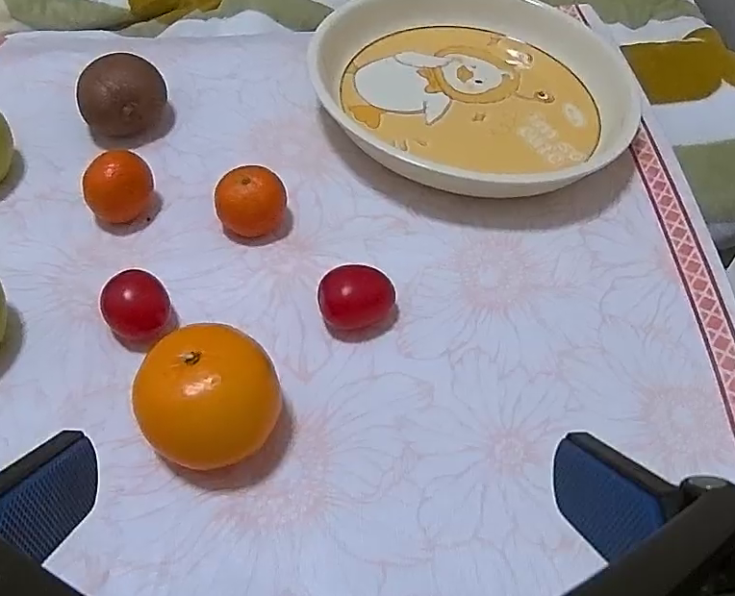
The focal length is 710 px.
Question: Compare the spot at pixel column 512, row 89 with the spot at pixel column 503, row 557: which one is closer to the camera?
Answer: spot at pixel column 503, row 557

Question: So how far is the spot at pixel column 421, row 503 from the spot at pixel column 285, row 90 (mm)? Digits only.
Answer: 269

Question: Less than 160 millimetres from the camera: is that where the spot at pixel column 658, row 229 is?
Answer: No

Question: What's the depth to the spot at pixel column 98, row 385 (mm)? Digits only.
Answer: 305

